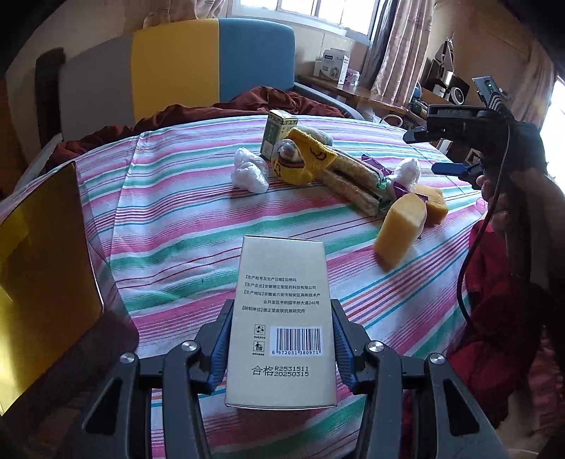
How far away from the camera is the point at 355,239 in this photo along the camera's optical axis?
8.78 inches

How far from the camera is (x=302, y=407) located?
0.072 metres

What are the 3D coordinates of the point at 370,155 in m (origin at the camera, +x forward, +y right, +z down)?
(0.387, 0.182, -0.186)

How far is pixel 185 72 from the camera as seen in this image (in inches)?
23.97

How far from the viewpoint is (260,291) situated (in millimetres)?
105

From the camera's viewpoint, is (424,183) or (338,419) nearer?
(338,419)

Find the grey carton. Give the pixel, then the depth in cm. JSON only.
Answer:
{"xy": [282, 317], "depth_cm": 9.8}

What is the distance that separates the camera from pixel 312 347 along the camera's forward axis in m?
0.090

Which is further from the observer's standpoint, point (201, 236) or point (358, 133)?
point (358, 133)

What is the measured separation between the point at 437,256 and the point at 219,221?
0.879 ft

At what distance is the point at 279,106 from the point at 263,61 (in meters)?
0.407

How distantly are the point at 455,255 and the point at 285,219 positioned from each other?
0.812 ft

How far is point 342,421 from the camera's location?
111 mm

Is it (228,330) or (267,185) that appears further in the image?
(267,185)

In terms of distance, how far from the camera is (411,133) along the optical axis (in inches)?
7.82

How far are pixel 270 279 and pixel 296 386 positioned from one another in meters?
0.054

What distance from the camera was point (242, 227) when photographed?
0.210 meters

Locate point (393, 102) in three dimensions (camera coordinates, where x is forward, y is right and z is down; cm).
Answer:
(119.4, 84.7, -108.4)
